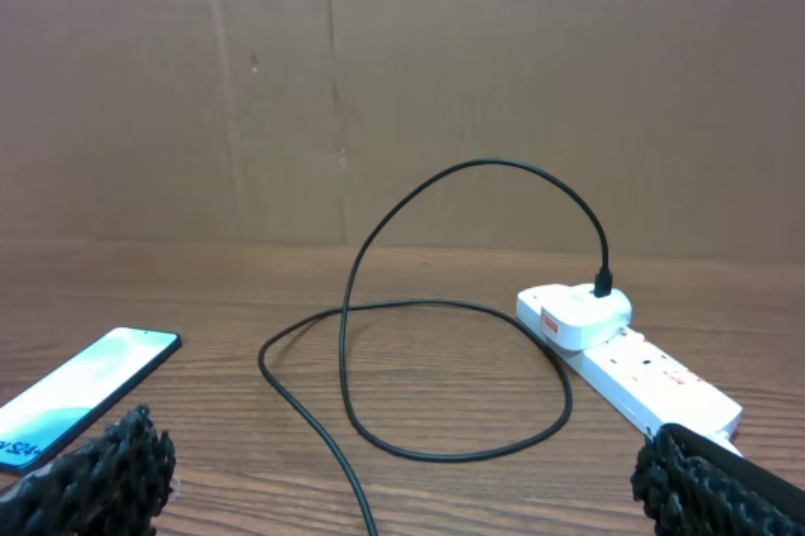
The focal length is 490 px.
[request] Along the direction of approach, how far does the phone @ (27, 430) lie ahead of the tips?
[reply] Around 19.1 centimetres forward.
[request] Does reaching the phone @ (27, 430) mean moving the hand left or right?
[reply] Easy: left.
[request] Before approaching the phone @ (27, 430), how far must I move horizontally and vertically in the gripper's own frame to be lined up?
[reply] It's 27.8 centimetres left and 17.7 centimetres down in the gripper's frame.
